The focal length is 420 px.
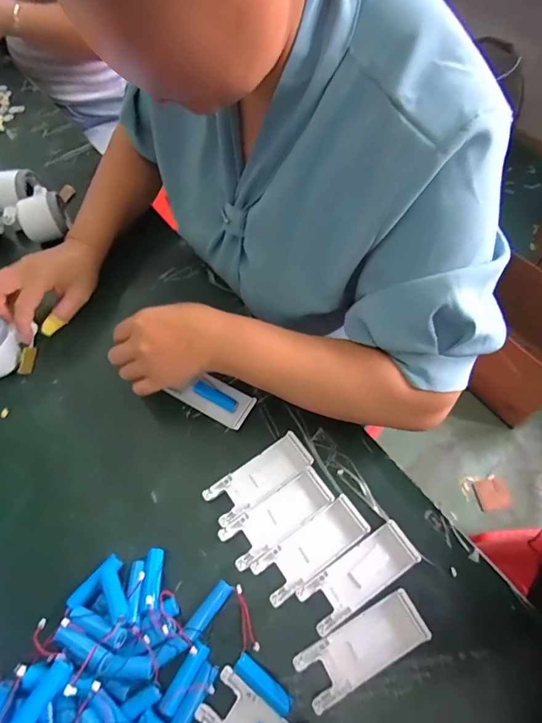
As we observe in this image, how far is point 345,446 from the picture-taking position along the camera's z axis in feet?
1.394

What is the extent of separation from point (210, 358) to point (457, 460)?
106.3 cm

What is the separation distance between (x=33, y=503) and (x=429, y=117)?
1.560 ft

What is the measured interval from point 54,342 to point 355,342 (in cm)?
36.0

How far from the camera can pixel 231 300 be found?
520mm

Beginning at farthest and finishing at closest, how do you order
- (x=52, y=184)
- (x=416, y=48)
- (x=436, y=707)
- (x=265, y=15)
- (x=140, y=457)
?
(x=52, y=184), (x=140, y=457), (x=436, y=707), (x=416, y=48), (x=265, y=15)

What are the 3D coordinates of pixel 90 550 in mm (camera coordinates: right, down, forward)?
(-166, 175, 390)

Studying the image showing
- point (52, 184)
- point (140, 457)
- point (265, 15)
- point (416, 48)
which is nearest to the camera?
point (265, 15)

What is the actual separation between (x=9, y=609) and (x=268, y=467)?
253 millimetres

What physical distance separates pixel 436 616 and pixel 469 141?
1.181 feet

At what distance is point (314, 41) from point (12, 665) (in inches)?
20.68

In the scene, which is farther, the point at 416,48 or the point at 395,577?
the point at 395,577

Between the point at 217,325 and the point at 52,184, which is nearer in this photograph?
the point at 217,325

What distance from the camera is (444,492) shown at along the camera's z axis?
1.161 metres

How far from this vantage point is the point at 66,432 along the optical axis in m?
0.442

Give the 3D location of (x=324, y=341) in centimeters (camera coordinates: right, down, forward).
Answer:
(4.9, -1.8, 38.6)

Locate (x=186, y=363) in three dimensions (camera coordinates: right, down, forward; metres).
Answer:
(-0.076, 0.001, 0.385)

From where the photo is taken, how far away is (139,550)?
0.387 m

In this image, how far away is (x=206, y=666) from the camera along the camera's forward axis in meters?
0.335

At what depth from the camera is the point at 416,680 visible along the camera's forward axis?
332mm

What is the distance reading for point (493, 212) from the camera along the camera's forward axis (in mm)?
314

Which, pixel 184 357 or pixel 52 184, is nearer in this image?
pixel 184 357

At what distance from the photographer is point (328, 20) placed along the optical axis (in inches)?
11.42
